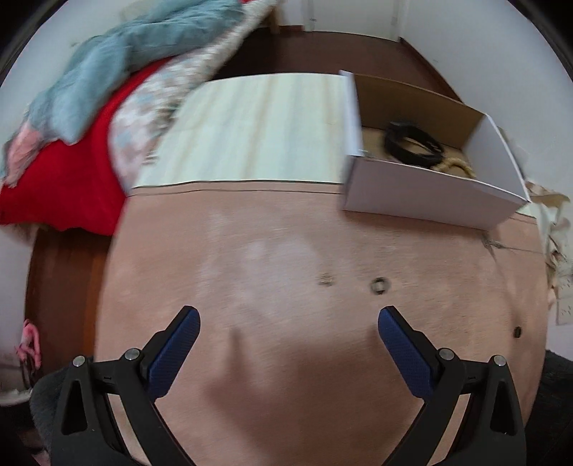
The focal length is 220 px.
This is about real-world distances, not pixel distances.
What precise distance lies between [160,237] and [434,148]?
1.019ft

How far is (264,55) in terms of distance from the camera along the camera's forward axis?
3.708 ft

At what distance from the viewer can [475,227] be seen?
0.548ft

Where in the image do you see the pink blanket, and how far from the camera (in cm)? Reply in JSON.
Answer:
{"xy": [269, 250], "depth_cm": 17.9}

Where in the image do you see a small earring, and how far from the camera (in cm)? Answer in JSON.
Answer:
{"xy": [326, 281], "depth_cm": 16.7}

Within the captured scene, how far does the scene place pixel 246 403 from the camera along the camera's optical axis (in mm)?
137

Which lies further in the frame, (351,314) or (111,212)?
(111,212)

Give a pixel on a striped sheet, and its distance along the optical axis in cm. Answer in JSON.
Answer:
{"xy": [258, 125], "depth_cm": 23.2}

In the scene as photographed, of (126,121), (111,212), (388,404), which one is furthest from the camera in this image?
(111,212)

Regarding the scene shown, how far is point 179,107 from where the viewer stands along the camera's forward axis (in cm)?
26.9

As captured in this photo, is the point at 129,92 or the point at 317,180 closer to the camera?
the point at 317,180

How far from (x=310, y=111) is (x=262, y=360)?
0.886ft

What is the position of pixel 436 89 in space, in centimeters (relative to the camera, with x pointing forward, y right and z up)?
(94.4, 99.3, 103.6)

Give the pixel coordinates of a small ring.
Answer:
[380, 285]

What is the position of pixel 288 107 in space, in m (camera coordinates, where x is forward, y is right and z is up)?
(0.241, 0.000, 0.172)

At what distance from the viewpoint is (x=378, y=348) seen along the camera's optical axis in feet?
0.478

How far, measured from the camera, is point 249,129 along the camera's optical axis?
23.0cm

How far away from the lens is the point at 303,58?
1.076 meters

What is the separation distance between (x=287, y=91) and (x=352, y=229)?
221mm

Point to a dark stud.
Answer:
[516, 332]

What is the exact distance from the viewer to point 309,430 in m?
0.126

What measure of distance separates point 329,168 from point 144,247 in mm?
202
